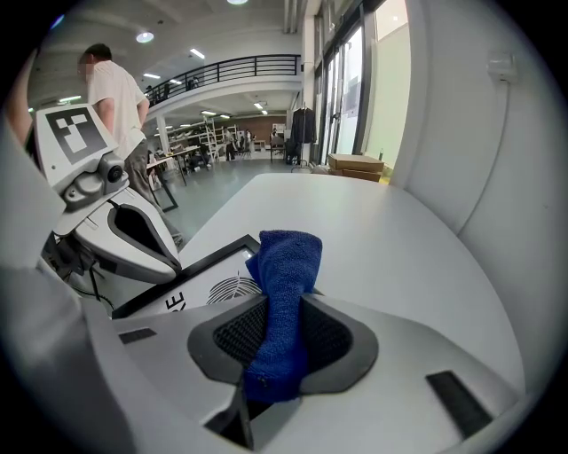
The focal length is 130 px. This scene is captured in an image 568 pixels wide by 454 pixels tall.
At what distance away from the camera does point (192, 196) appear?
2.294 meters

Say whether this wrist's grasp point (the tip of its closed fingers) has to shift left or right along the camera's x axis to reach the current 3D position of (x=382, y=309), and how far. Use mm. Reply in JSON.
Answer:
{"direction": "right", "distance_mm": 108}

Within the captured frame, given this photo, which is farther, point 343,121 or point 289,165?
point 289,165

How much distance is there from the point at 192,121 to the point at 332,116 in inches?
206.58

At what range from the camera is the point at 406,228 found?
0.225m

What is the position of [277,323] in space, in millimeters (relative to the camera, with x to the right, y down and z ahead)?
(-5, 68, 83)

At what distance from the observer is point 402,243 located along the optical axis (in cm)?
18.8

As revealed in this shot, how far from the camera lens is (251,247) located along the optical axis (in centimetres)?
16.0

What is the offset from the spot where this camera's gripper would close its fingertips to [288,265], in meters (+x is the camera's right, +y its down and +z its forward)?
(0.010, -0.022, 0.001)

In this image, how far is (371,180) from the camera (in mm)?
558

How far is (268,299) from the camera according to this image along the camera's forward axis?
0.098 meters

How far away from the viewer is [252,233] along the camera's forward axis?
7.94 inches

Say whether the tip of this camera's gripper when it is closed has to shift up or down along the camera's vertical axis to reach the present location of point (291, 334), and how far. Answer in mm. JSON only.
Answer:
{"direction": "down", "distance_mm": 21}

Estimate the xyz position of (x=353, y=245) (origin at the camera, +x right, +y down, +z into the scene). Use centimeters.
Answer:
(10.1, 2.6, 18.5)

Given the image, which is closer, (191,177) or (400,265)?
(400,265)

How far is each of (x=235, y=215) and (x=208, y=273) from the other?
13.7cm

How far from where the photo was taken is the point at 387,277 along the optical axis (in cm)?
13.8

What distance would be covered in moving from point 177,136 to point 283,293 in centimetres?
638.5

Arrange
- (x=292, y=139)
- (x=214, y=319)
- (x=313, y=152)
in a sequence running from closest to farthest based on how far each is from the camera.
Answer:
(x=214, y=319) → (x=292, y=139) → (x=313, y=152)

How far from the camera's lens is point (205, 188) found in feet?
8.452

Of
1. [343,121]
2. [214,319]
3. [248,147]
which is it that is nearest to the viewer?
[214,319]

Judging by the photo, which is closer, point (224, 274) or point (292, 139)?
point (224, 274)

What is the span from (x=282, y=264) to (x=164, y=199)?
10.875ft

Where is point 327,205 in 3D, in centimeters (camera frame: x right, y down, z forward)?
(9.2, -4.9, 28.5)

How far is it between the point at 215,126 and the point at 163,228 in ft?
19.597

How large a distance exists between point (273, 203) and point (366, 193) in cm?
28.5

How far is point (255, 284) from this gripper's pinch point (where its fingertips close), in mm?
31
